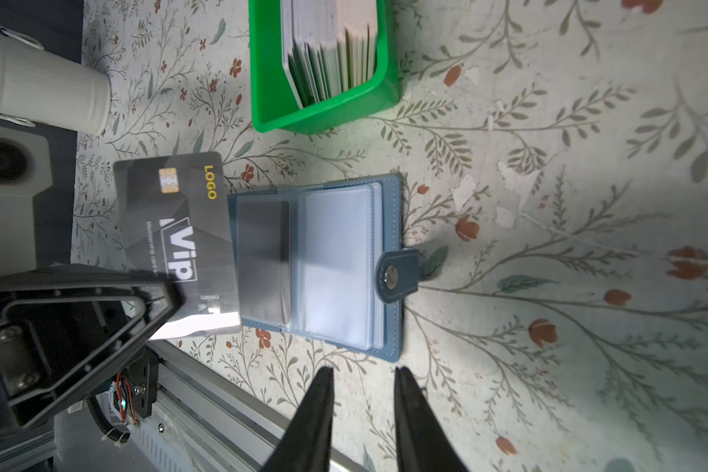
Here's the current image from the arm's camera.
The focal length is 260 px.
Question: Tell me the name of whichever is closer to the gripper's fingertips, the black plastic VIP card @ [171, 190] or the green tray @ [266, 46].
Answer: the black plastic VIP card

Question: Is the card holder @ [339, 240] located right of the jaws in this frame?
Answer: no

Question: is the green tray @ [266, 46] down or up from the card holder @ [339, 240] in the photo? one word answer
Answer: up

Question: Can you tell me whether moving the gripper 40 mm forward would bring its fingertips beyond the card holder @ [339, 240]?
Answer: no

